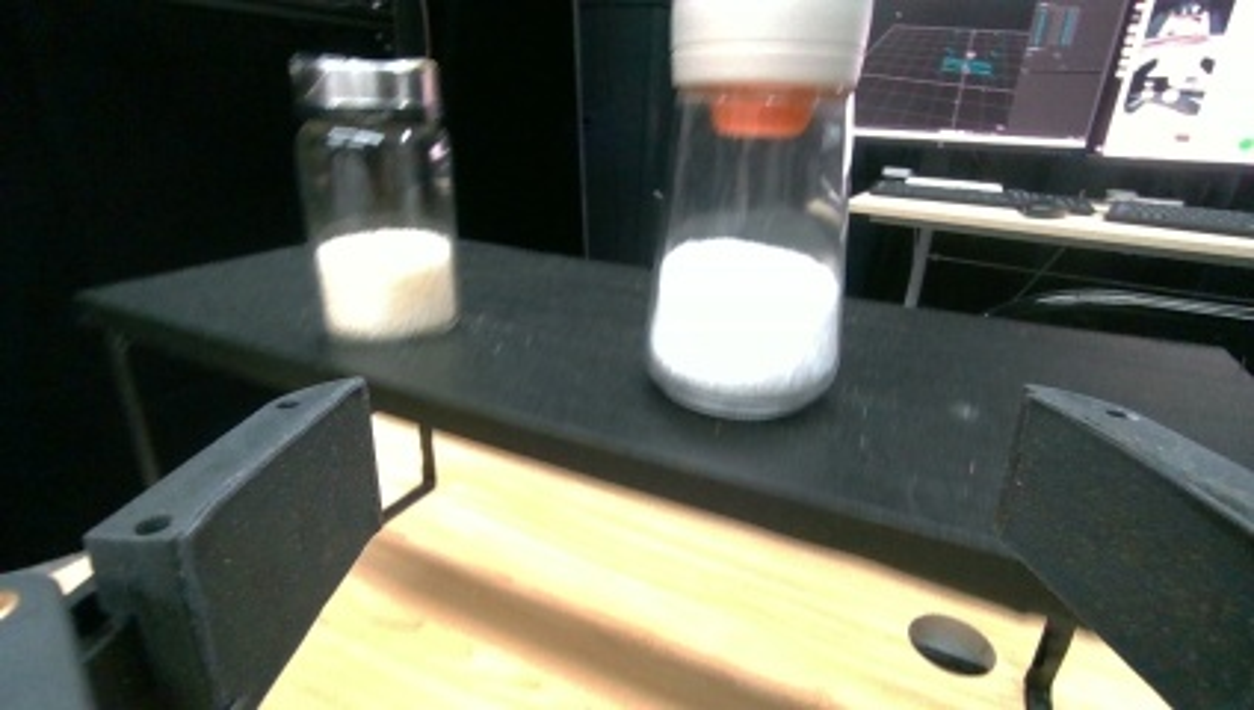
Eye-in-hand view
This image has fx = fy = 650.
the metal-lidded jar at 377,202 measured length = 100 millimetres
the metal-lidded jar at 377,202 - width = 56 millimetres
